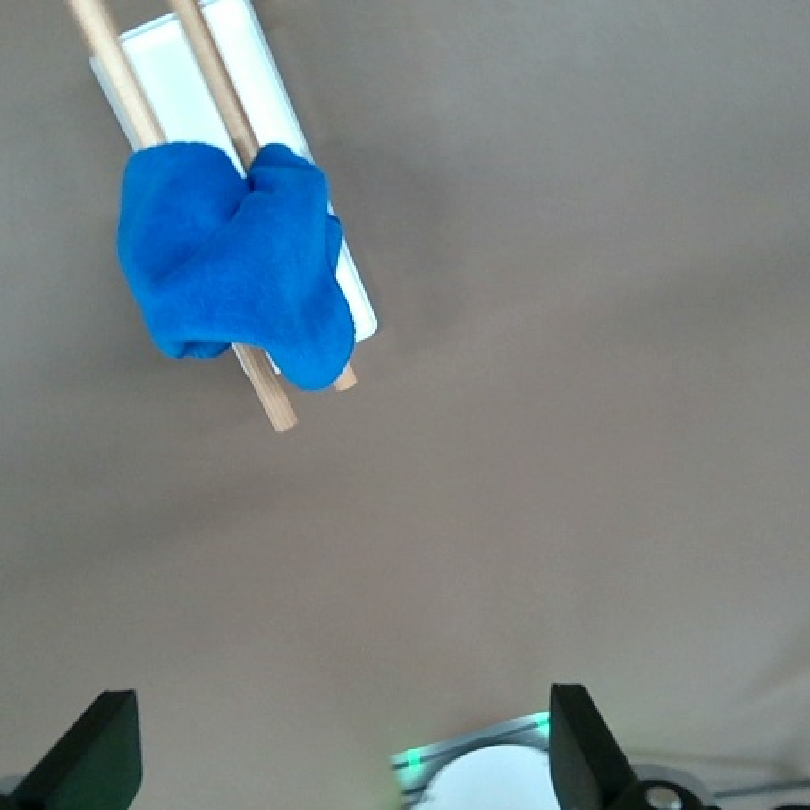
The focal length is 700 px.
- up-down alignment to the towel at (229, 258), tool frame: up by 12.7 centimeters
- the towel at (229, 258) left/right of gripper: left
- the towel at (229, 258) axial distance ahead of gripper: 14.7 centimeters
